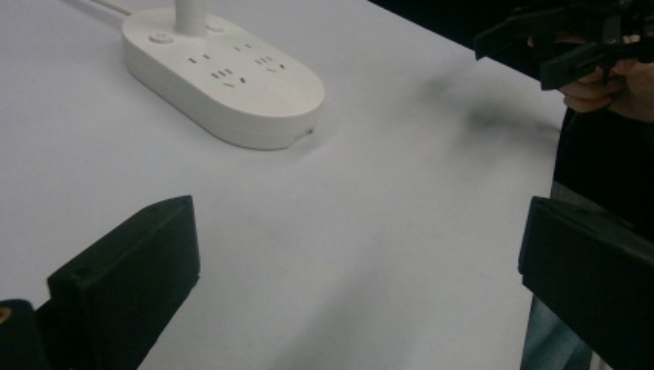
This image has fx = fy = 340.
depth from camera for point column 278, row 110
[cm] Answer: 22.8 centimeters
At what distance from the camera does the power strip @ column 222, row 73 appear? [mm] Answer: 242 millimeters
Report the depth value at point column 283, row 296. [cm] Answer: 16.7 centimeters
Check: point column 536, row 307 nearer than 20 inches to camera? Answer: yes
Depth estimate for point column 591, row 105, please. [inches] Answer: 12.9 inches
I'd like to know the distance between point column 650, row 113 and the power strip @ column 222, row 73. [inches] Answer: 15.4 inches
